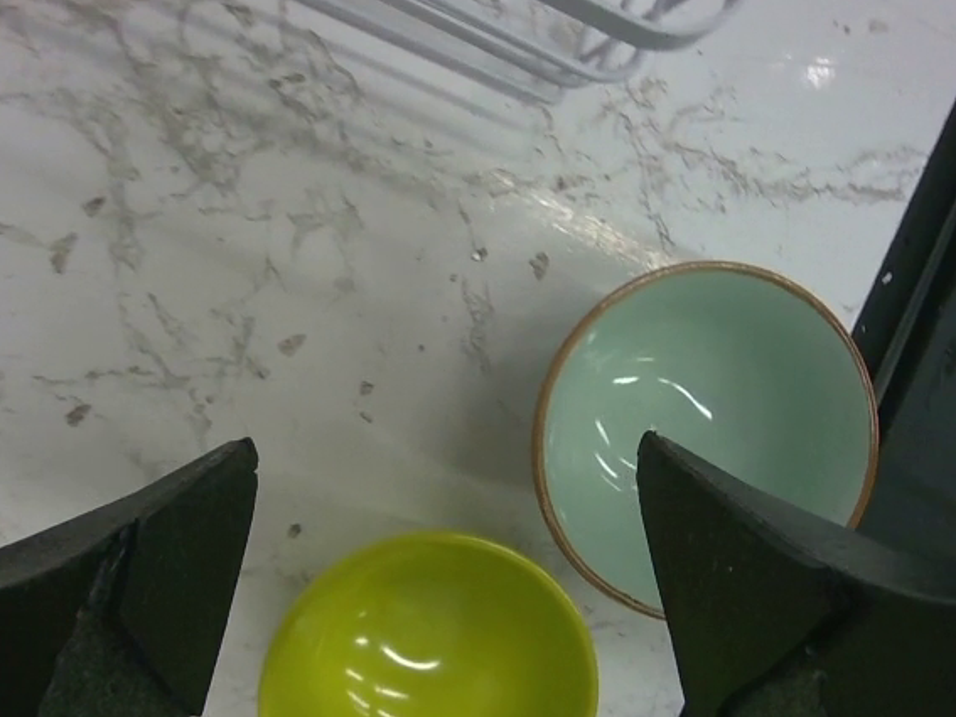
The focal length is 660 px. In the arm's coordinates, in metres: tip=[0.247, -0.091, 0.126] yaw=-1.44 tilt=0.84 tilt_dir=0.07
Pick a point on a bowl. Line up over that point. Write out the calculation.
Bowl: pixel (434, 655)
Spot straight below the gripper: (430, 407)
Gap right in the image ≈ 0.001 m
Gap up in the image ≈ -0.094 m
Image right, in the arm's axes = (cos(yaw), sin(yaw)) = (cos(-1.44), sin(-1.44)) = (0.130, -0.991)
Image up, in the arm's axes = (-sin(yaw), cos(yaw)) = (0.991, 0.130)
Move = gap right * image right + gap up * image up = 0.001 * (0.130, -0.991) + (-0.094) * (0.991, 0.130) = (-0.093, -0.013) m
New position = tip + move = (0.247, -0.091) + (-0.093, -0.013) = (0.154, -0.104) m
Distance to move = sqrt((-0.093)^2 + (-0.013)^2) = 0.094 m
Lined up already (within 0.02 m)? 0.094 >= 0.02, so no
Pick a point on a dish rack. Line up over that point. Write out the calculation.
Dish rack: pixel (535, 32)
Spot straight below the gripper: (430, 407)
Gap right in the image ≈ 0.044 m
Gap up in the image ≈ 0.151 m
Image right, in the arm's axes = (cos(yaw), sin(yaw)) = (cos(-1.44), sin(-1.44)) = (0.130, -0.991)
Image up, in the arm's axes = (-sin(yaw), cos(yaw)) = (0.991, 0.130)
Move = gap right * image right + gap up * image up = 0.044 * (0.130, -0.991) + 0.151 * (0.991, 0.130) = (0.155, -0.024) m
New position = tip + move = (0.247, -0.091) + (0.155, -0.024) = (0.402, -0.115) m
Distance to move = sqrt(0.155^2 + (-0.024)^2) = 0.157 m
Lined up already (within 0.02 m)? 0.157 >= 0.02, so no
